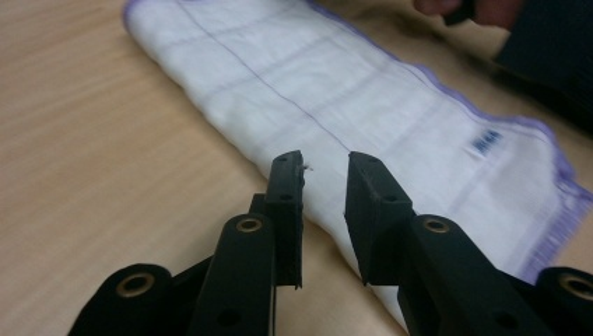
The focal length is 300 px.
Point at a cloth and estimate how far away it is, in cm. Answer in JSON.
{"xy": [291, 81], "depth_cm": 20.5}
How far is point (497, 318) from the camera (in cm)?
4.8
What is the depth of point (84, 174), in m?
0.154
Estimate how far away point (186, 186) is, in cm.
15.6
